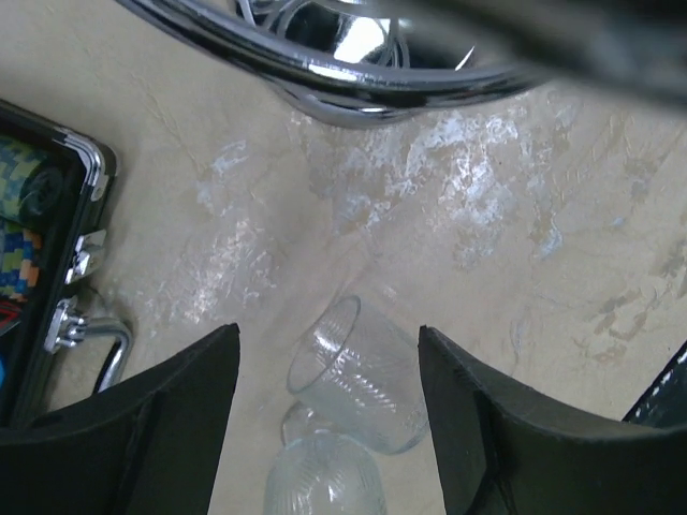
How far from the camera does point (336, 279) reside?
269 millimetres

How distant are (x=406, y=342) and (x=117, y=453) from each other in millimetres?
232

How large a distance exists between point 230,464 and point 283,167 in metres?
0.21

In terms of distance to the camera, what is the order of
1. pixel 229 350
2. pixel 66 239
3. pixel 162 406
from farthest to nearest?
pixel 66 239 → pixel 229 350 → pixel 162 406

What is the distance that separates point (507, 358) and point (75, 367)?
0.953ft

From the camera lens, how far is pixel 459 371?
0.313 ft

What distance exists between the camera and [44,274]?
0.21 metres

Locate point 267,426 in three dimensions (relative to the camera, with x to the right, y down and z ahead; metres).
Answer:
(-0.058, 0.116, 0.293)

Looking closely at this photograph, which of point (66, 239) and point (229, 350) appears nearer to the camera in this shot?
point (229, 350)

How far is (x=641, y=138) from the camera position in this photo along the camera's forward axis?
0.26 metres

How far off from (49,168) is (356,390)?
222 millimetres

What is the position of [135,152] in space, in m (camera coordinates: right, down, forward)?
(-0.122, -0.062, 0.237)

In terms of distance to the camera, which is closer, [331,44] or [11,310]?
[331,44]

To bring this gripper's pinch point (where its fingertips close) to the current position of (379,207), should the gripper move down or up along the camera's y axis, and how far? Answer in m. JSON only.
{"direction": "up", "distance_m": 0.057}

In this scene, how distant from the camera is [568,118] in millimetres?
255

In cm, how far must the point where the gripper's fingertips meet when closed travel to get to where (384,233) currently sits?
12.6

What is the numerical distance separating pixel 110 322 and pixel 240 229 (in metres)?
0.09

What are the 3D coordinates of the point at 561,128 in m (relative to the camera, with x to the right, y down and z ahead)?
(0.131, -0.082, 0.256)

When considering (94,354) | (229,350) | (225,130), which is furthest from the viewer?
(94,354)

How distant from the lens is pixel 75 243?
0.21 meters

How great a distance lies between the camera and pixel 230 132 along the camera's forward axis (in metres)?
0.24

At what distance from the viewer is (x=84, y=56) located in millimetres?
222

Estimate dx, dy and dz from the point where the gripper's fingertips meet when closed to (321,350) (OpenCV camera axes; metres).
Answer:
(-0.011, 0.036, 0.133)

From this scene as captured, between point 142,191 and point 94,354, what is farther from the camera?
point 94,354

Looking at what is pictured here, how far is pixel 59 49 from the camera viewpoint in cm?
22.0

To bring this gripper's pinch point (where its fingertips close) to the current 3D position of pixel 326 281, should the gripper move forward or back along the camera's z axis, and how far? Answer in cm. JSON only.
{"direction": "forward", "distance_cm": 12.0}
